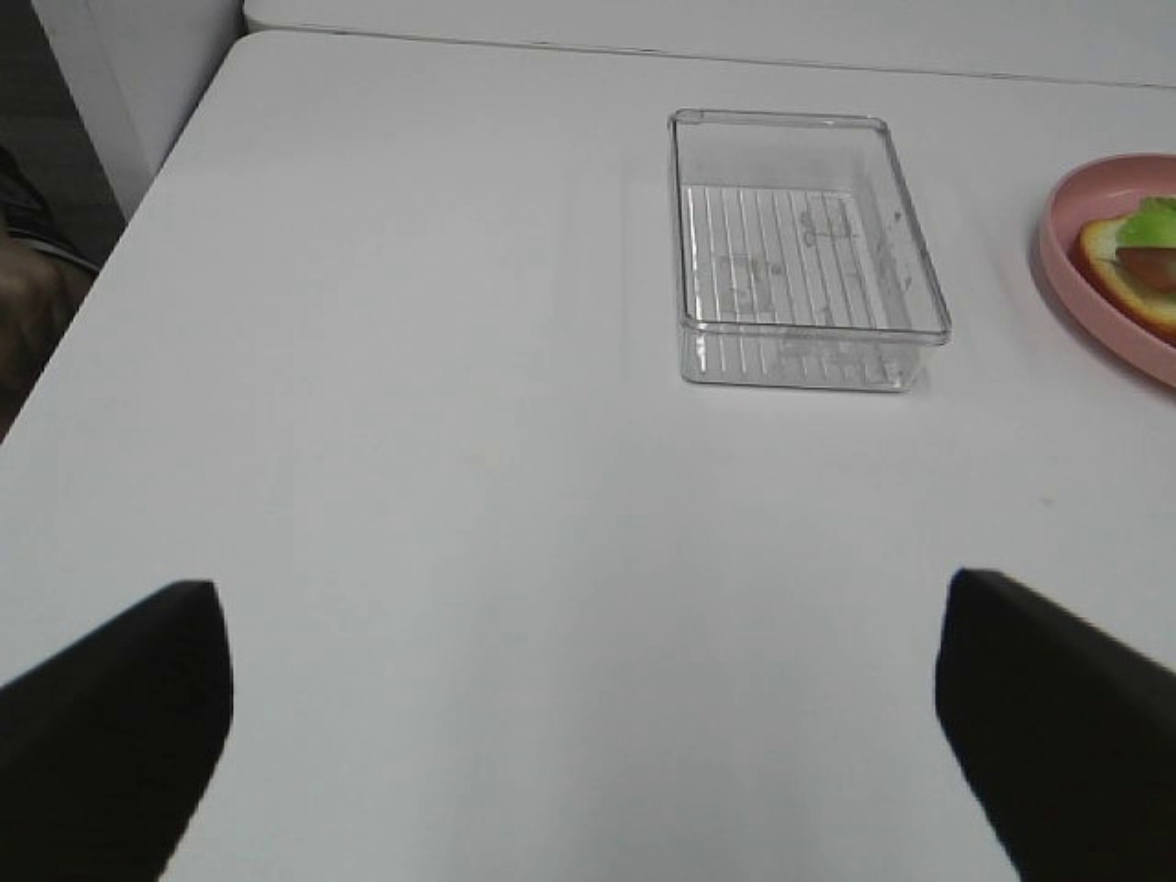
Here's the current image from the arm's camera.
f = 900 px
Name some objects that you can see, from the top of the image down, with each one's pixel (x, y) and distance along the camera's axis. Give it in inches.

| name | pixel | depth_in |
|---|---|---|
| pink plate | [1112, 186] | 23.0 |
| clear plastic basket | [803, 261] | 21.6 |

